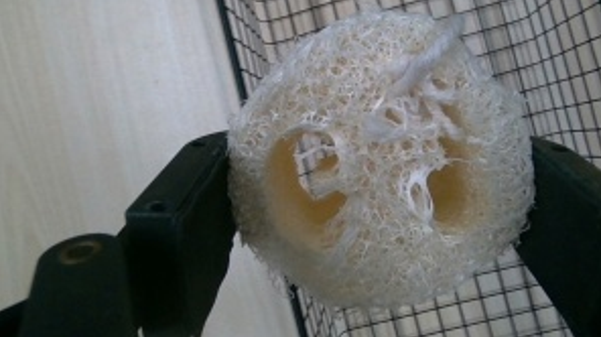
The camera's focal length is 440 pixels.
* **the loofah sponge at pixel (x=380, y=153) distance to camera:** 0.080 m
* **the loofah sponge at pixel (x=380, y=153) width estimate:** 0.056 m
